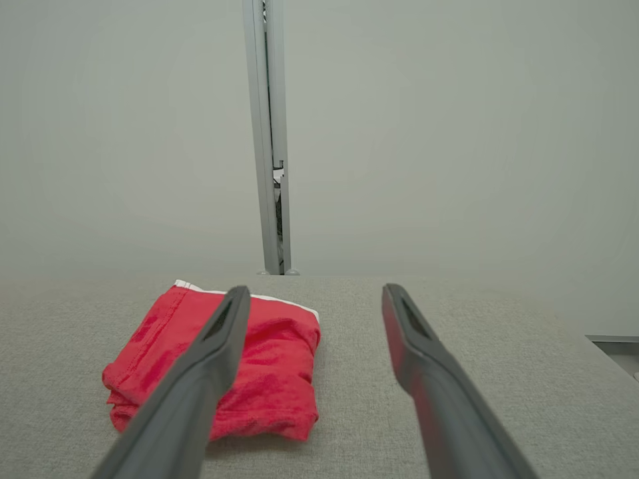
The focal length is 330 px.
[request] From the camera, how far is the table near [365, 399] in cm?
[reply] Its depth is about 27.5 centimetres.
[request] How far does the point at [393, 81] lie from the point of view of this shot in cm?
[reply] 65.2 centimetres or so.
[request] depth from camera for the point at [298, 102]
Report lengths in cm.
[reply] I'd say 67.1 centimetres.
